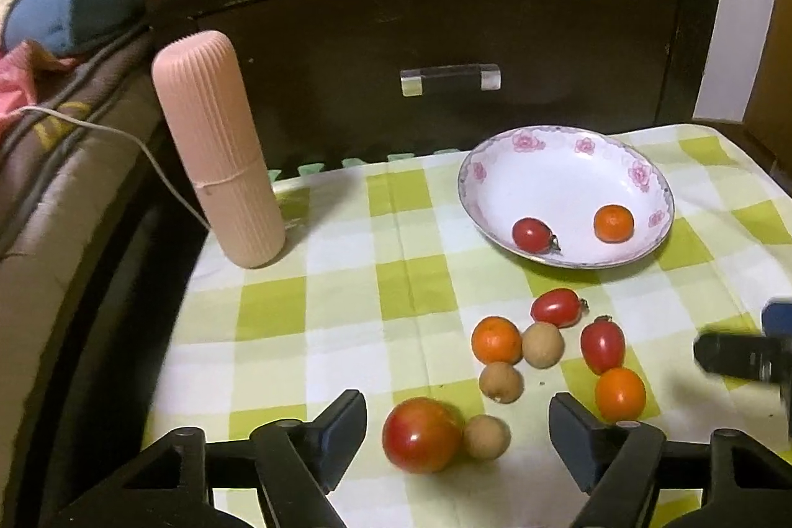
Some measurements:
**Question:** If the robot picked up the white flowered plate near [480, 166], would it need to carry it left or right to reach the pink ribbed cylinder?
**Answer:** left

**Question:** The dark drawer cabinet near [450, 30] is the target. Which way does the small orange near [612, 222] have to move in the image to reach it, right or left?
**Answer:** left

**Question:** To end up at the white flowered plate near [480, 166], does the big tomato near [423, 433] have to move farther from the camera or closer to it?
**Answer:** farther

**Question:** answer left or right: which way must the cherry tomato near [532, 235] move to be horizontally centred in the image?
**Answer:** left

**Question:** The big tomato near [423, 433] is staying where it is; to get the small orange near [612, 222] there, must it go farther from the camera or closer to it?
**Answer:** closer

**Question:** Which way must the big tomato near [423, 433] move to reach the small orange near [612, 222], left or right?
**Answer:** right

**Question:** The pink ribbed cylinder is fixed in place. Closer to the camera or farther from it: which way does the white flowered plate near [480, 166] have to go to reach it?
**Answer:** closer

**Question:** On the screen, to get to the cherry tomato near [532, 235], which vertical direction does the pink ribbed cylinder need to take?
**Answer:** down

